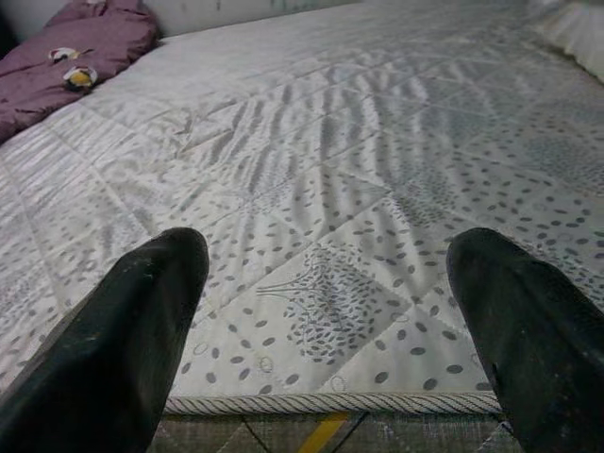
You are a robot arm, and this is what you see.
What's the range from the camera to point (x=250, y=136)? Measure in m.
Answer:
0.535
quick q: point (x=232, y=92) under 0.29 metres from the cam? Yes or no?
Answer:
No
